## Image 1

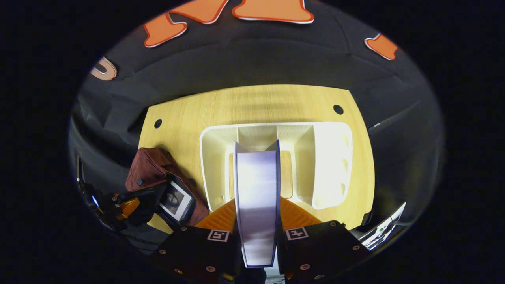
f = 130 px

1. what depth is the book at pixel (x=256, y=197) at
About 0.101 meters
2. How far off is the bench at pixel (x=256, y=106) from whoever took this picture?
About 0.461 meters
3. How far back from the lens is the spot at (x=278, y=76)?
About 0.371 meters
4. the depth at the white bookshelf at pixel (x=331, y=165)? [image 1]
About 0.231 meters
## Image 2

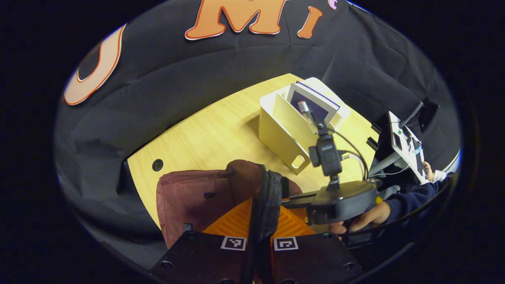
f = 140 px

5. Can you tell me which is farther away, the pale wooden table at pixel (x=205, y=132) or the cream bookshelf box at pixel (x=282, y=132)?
The pale wooden table
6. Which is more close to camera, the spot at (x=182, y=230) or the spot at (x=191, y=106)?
The spot at (x=182, y=230)
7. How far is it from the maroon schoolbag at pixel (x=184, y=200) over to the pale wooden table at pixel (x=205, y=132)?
About 0.321 meters
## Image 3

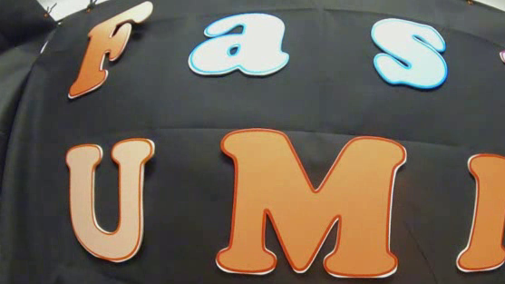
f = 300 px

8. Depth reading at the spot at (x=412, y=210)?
About 0.508 meters
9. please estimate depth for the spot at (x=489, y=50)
About 0.584 meters
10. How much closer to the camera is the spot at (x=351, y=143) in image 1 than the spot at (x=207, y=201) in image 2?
0.108 meters
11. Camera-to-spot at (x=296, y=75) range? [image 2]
About 0.829 meters
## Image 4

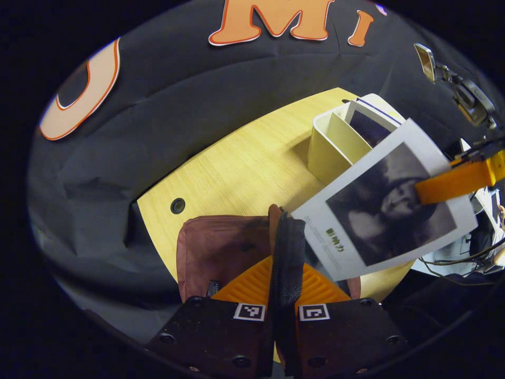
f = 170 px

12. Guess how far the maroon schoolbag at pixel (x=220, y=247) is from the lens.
About 0.351 meters
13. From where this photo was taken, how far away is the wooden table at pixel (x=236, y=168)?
About 0.531 meters
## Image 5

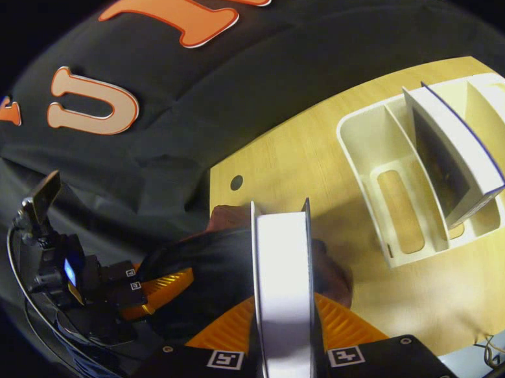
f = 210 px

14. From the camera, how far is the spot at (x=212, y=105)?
About 0.462 meters
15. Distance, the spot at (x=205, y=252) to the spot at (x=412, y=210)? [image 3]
About 0.436 meters
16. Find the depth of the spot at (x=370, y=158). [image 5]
About 0.332 meters
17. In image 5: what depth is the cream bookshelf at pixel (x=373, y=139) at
About 0.290 meters
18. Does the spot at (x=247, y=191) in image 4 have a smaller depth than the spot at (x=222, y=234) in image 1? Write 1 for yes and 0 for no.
0
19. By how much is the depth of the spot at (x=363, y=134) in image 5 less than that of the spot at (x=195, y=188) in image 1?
0.121 meters
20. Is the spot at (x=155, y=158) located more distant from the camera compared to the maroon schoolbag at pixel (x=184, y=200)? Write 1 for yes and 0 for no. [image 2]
1
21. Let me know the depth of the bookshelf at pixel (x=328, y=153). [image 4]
About 0.346 meters
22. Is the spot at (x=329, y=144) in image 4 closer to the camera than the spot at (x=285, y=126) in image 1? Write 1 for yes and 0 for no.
0
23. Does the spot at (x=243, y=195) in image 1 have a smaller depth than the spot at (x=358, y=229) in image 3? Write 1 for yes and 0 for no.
1
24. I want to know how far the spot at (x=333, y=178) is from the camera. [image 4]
About 0.392 meters
